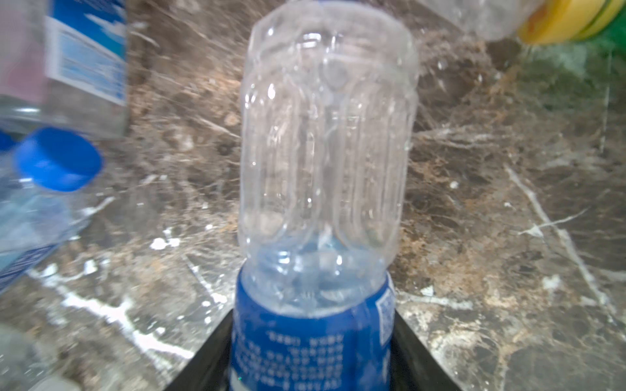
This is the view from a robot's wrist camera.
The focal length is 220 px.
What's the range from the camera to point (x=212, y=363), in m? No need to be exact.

0.06 metres from the camera.

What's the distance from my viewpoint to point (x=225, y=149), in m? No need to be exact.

I'd say 0.14 metres.

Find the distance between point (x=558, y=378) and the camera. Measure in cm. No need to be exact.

Roughly 12 centimetres from the viewpoint.

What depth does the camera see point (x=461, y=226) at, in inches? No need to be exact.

About 5 inches from the camera.

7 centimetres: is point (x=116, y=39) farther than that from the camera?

Yes.

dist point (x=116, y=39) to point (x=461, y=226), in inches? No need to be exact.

9 inches

